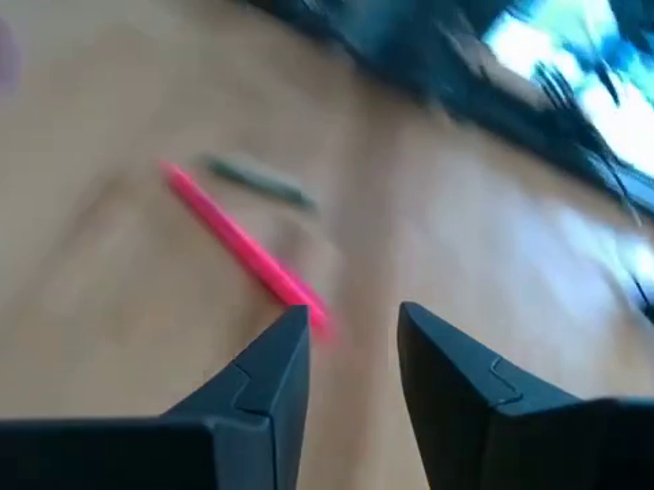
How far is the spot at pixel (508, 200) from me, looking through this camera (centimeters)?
The camera is 40.0 centimeters from the spot at pixel (508, 200).
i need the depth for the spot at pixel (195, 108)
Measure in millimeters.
Roughly 309 millimeters from the viewpoint.
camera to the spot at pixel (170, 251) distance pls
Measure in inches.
The depth is 9.4 inches.
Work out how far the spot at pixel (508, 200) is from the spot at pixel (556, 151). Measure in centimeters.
It's about 11.8 centimeters.
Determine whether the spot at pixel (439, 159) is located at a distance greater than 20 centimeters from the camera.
yes
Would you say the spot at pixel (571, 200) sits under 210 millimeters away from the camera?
no
